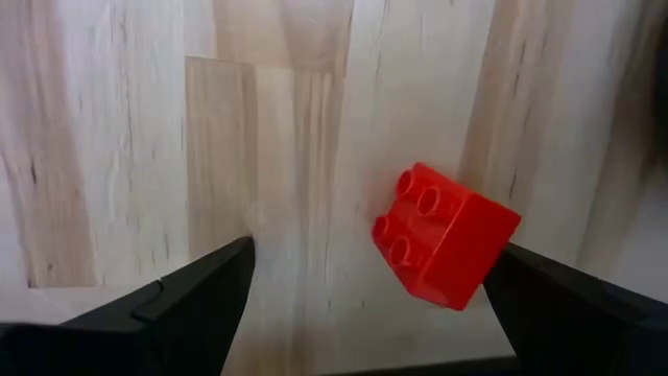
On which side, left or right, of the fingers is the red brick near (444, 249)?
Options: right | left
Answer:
right
